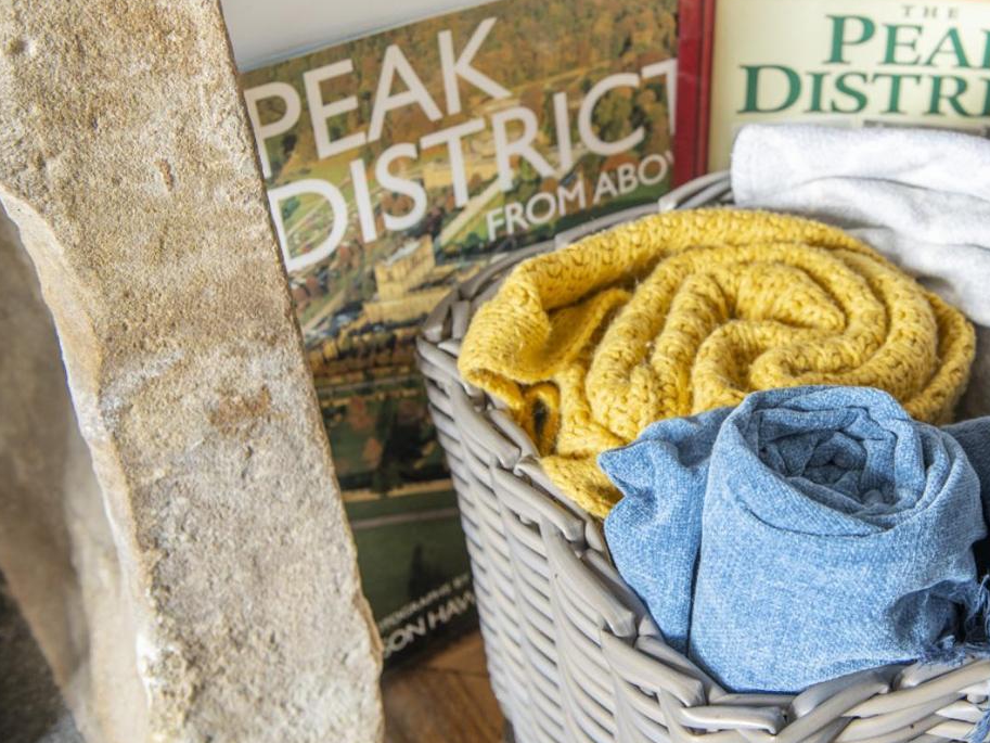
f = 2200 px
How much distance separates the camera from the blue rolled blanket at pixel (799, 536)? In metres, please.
0.660
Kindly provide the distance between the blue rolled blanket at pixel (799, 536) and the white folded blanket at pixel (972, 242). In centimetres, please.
20.8
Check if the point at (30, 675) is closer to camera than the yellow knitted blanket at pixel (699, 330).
No.
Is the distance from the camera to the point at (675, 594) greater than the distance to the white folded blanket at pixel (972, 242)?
No.
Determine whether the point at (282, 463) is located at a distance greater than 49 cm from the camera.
Yes.
